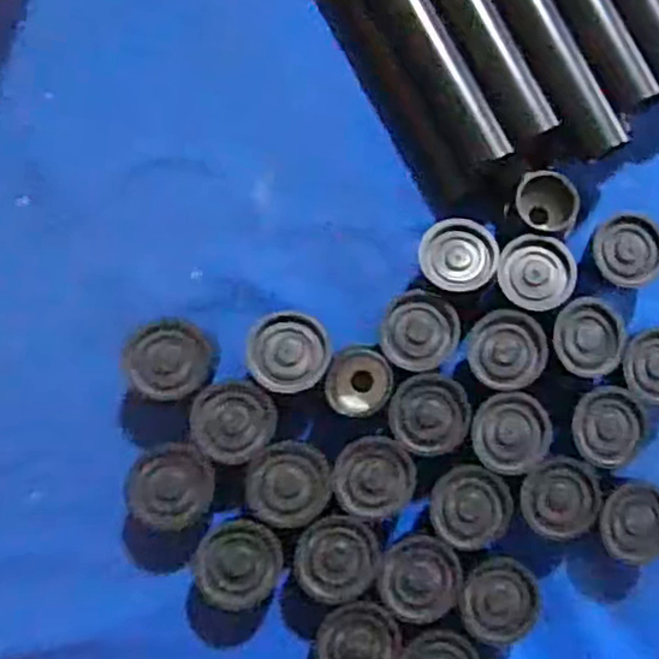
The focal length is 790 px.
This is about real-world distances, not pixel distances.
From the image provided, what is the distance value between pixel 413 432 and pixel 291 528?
0.212 ft

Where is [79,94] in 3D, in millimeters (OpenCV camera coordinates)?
(-116, -115, 407)

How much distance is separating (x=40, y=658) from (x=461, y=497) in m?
0.197

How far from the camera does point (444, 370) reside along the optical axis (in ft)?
1.153

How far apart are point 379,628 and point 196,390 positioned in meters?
0.128

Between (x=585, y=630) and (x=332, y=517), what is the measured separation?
133 millimetres

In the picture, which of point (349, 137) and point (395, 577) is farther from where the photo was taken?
point (349, 137)

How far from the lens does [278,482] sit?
0.359 meters

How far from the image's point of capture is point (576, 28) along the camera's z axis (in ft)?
1.125

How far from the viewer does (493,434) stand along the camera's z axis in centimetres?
34.8

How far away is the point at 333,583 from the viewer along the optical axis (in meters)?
0.354

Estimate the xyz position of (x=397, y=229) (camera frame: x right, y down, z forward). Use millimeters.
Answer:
(35, -49, 383)

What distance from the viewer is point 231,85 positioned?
39.9 cm

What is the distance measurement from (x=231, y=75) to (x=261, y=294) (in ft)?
0.358

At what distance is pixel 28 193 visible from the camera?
406 millimetres

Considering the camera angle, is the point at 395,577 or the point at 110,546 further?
the point at 110,546

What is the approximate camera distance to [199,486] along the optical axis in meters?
0.361

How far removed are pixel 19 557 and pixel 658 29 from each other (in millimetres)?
376

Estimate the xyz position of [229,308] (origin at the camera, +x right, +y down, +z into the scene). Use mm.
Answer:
(-44, -12, 398)

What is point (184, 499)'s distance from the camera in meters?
0.363

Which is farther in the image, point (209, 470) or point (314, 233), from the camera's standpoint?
point (314, 233)
